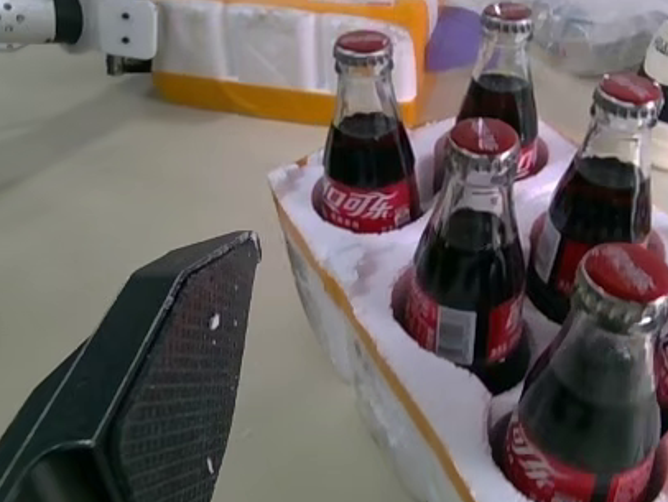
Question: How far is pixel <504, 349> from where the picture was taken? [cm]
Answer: About 27.9 centimetres

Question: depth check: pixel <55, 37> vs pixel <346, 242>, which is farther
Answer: Pixel <55, 37>

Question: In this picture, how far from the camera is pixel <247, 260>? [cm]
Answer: About 9.7 centimetres

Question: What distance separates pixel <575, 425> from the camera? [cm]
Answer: About 20.4 centimetres

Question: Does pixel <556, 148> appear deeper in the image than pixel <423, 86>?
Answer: No

